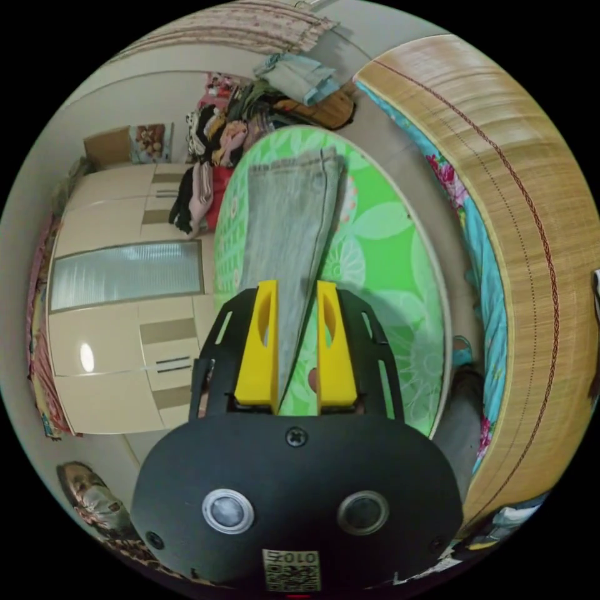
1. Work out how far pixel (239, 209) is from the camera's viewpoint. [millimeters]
~448 mm
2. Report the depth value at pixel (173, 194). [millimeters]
~1090 mm
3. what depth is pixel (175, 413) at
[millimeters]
~934 mm
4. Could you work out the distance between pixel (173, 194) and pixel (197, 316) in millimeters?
~1106 mm
